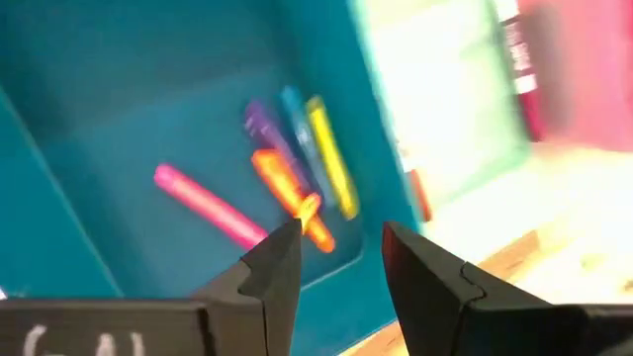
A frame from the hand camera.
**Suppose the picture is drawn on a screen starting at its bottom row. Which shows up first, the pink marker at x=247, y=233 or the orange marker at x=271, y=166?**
the pink marker

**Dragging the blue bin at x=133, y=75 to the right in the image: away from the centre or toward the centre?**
toward the centre

